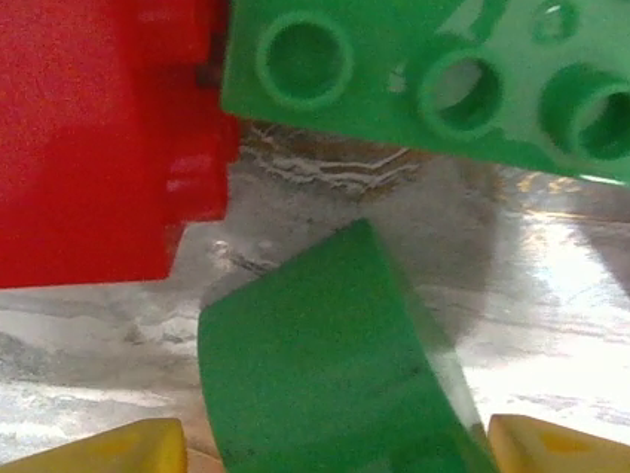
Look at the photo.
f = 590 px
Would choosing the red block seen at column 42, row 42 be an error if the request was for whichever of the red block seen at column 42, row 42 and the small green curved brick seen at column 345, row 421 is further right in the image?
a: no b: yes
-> b
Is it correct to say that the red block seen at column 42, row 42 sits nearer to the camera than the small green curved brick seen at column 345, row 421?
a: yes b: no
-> a
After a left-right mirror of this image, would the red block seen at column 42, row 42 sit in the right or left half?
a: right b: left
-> a
